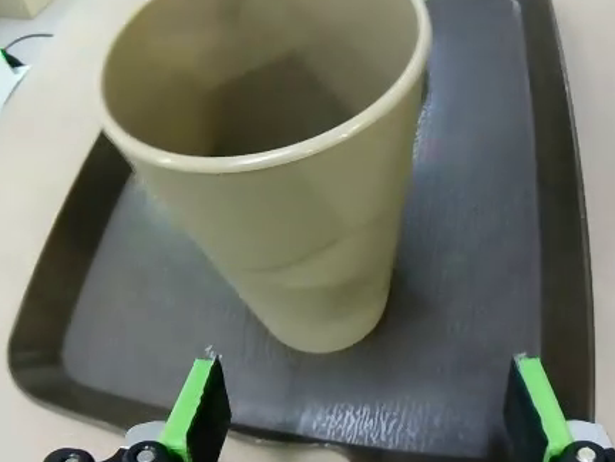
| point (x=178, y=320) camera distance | 26 centimetres |
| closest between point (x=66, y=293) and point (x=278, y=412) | point (x=278, y=412) |
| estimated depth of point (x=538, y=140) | 28 centimetres |
